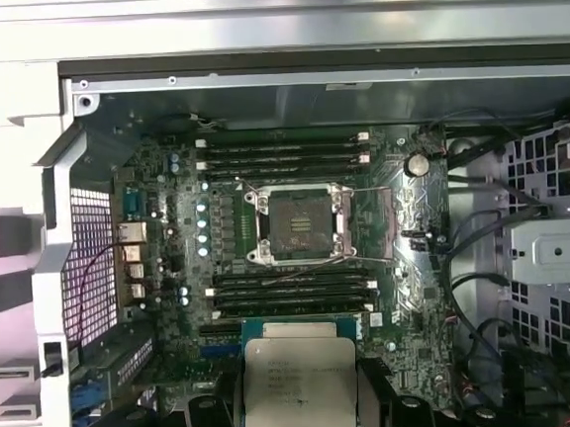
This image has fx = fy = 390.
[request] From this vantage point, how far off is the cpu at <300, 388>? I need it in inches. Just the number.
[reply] 5.7
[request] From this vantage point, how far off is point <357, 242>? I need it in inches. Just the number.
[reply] 14.8
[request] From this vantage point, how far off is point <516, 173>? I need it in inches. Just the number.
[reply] 14.7
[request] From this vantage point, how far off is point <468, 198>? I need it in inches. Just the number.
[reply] 15.5
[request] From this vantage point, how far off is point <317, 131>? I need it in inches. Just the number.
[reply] 14.7
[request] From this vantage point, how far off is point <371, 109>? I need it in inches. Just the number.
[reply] 12.8
